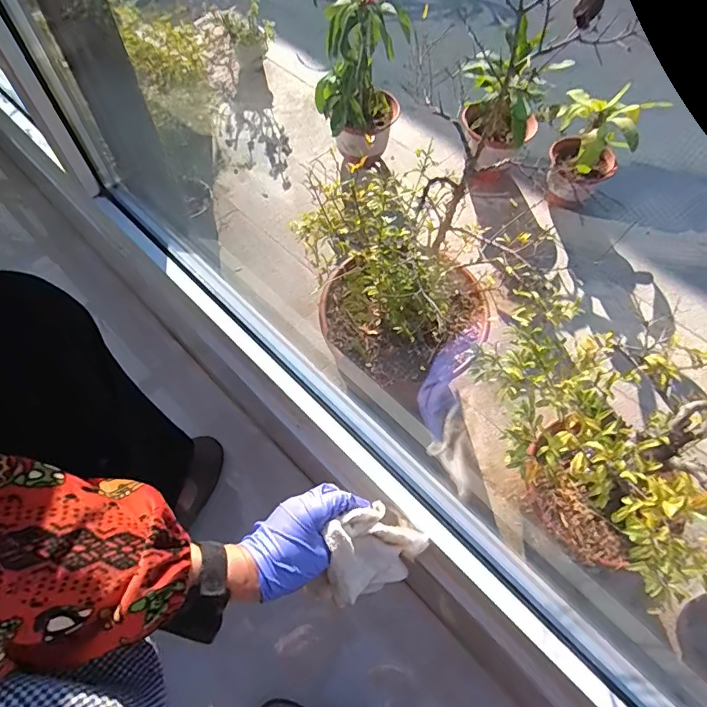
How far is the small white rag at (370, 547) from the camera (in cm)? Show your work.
Edges: (328, 589), (429, 539)
Physical size ≈ 11.5 cm
Size in pixels = √((429 - 328)² + (589 - 539)²) = 113 px
Focal length ≈ 470 px
Depth = focal length · physical size / size in pixels = 470 · 11.5 / 113 = 47.8 cm
